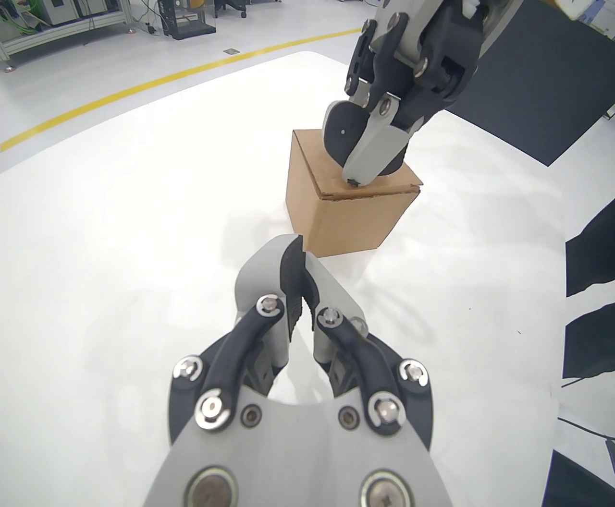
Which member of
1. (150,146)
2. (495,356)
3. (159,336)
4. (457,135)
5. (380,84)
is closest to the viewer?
(380,84)

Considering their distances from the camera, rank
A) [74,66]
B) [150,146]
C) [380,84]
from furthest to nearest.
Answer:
[74,66] > [150,146] > [380,84]

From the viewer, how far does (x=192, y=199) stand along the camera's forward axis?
24.9 centimetres

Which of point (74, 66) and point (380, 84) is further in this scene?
point (74, 66)

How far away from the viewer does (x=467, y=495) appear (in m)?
0.141

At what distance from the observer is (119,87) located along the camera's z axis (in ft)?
4.858

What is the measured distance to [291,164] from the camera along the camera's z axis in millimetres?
214

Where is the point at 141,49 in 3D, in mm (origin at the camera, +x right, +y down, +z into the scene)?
(-1380, -1798, 1823)

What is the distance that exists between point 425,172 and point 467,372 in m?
0.264

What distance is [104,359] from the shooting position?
0.527 ft

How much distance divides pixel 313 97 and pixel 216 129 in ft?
0.613

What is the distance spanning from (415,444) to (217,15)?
392.4cm

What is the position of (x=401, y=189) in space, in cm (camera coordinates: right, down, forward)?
(7.8, -5.1, 17.3)

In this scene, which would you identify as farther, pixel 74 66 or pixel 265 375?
pixel 74 66

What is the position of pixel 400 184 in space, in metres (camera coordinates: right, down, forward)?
(0.077, -0.055, 0.173)

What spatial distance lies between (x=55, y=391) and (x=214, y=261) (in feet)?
0.480

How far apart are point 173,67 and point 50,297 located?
228.5cm

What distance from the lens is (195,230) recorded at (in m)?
0.229

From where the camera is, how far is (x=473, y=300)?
0.225 meters

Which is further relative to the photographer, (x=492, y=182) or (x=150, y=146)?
(x=492, y=182)

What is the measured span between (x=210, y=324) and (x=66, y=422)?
11.2 cm

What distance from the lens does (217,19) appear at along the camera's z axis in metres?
2.435

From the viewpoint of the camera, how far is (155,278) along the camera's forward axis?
0.199 meters
